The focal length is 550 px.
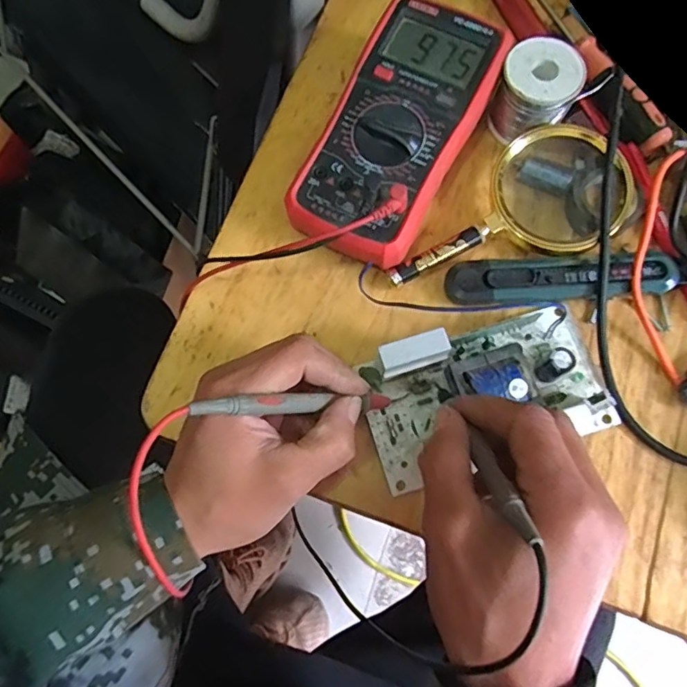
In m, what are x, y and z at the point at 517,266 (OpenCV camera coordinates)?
(0.115, -0.051, 0.363)

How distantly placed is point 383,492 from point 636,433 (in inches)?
6.45

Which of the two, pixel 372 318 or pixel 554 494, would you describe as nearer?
pixel 554 494

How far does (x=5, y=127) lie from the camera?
74.5cm

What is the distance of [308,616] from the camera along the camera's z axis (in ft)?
2.543

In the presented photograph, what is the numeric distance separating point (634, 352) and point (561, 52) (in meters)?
0.203

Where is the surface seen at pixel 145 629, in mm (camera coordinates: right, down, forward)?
(-118, 170, 328)

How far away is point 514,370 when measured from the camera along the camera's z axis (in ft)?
1.038

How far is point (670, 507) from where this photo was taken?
0.331 meters

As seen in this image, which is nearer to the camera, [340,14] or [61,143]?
[340,14]

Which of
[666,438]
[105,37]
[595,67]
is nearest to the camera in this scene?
[666,438]

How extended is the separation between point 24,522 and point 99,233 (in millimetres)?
503

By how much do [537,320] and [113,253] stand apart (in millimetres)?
543

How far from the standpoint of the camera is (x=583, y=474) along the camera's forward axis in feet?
0.772

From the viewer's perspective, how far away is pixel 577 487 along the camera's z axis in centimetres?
22.7

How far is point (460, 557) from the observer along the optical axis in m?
0.235

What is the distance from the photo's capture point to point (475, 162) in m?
0.403

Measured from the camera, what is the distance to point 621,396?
353mm

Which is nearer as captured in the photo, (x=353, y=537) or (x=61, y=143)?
(x=353, y=537)

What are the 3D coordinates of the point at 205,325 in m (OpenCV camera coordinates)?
(-0.093, -0.012, 0.371)

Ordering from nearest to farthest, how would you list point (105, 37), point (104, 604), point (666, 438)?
1. point (104, 604)
2. point (666, 438)
3. point (105, 37)

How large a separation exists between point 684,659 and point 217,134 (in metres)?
1.001

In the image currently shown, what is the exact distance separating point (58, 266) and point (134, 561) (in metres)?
0.499
